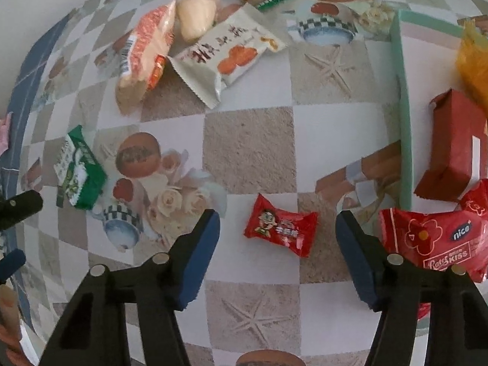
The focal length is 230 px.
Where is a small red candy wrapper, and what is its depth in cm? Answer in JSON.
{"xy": [281, 228], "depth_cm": 13.0}
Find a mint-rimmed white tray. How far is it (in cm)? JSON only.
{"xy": [406, 113], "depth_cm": 12.8}
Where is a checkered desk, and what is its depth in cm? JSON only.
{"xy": [249, 147], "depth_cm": 15.9}
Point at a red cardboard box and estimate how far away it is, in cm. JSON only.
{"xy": [455, 147], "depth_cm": 11.3}
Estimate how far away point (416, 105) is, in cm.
14.9
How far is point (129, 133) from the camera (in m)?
0.176
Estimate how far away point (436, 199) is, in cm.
12.9
